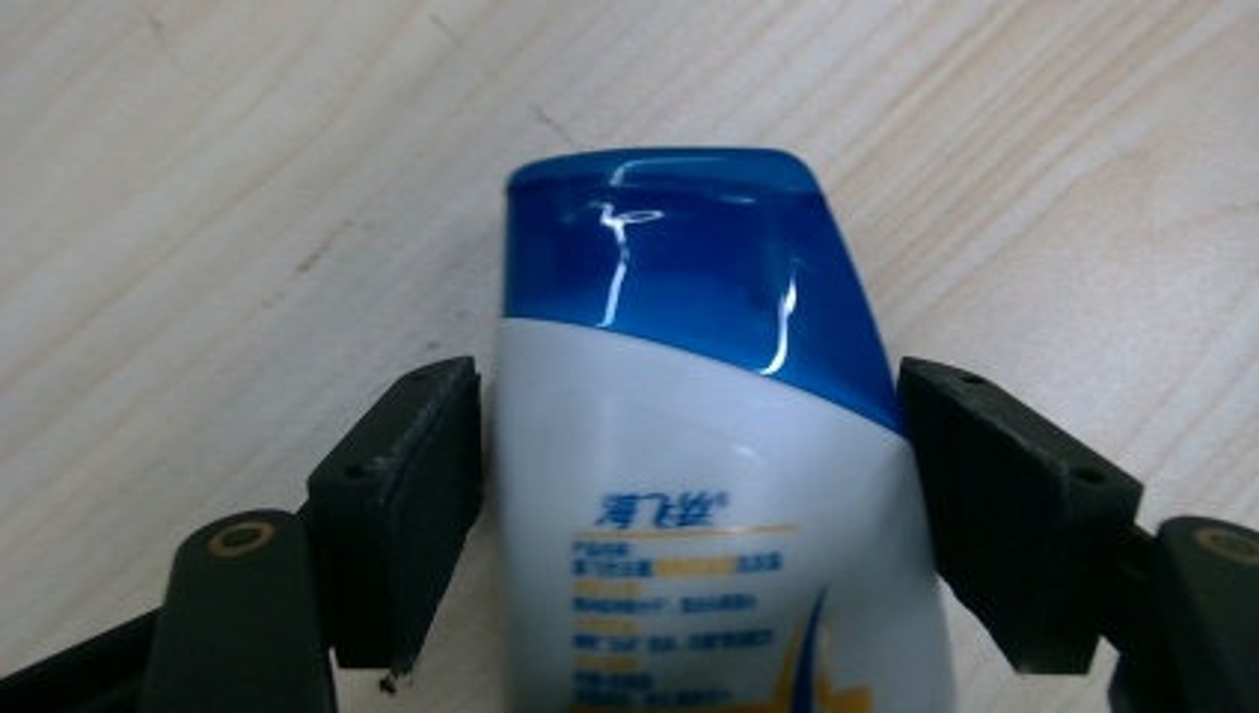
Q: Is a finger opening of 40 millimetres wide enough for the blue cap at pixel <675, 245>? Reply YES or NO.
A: YES
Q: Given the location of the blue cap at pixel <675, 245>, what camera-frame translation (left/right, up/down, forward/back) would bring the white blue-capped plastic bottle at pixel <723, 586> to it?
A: 5 millimetres left, 38 millimetres up and 5 millimetres forward
